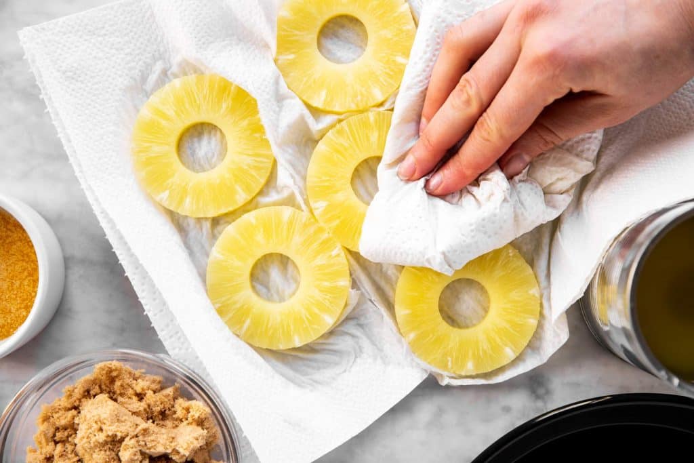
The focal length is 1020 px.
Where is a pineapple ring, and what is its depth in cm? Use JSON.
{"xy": [310, 291], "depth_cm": 57.5}
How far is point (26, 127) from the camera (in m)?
0.617
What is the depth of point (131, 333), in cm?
60.8
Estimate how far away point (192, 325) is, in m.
0.569
